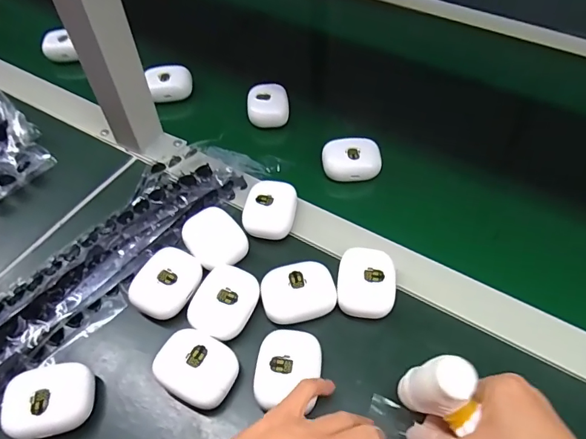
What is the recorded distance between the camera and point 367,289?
35.3 centimetres

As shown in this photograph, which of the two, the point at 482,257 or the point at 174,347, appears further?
the point at 482,257

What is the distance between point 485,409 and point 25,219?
0.44 meters

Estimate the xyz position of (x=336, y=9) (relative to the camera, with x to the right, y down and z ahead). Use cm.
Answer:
(7.1, -34.4, 71.5)

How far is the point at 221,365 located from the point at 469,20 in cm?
63.8

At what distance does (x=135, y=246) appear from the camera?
15.06 inches

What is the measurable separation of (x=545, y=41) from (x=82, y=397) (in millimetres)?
752

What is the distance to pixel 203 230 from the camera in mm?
395

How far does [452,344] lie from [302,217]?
0.557ft

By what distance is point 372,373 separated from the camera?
1.111 ft

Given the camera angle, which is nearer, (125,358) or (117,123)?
(125,358)

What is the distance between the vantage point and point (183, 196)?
404mm

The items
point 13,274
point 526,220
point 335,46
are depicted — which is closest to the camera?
point 13,274

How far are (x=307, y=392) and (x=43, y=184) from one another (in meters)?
0.36

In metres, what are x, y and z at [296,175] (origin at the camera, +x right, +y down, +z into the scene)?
(0.004, -0.047, 0.472)

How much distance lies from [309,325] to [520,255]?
680 millimetres

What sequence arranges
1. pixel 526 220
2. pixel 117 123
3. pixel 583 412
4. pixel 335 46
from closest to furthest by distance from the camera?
pixel 583 412 < pixel 117 123 < pixel 335 46 < pixel 526 220

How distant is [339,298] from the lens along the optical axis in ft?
1.18

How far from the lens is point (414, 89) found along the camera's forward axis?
0.76 m

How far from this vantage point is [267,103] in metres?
0.50

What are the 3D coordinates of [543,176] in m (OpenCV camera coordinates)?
(0.478, -0.081, 0.833)

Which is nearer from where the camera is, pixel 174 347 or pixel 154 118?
pixel 174 347

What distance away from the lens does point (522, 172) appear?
0.84 m
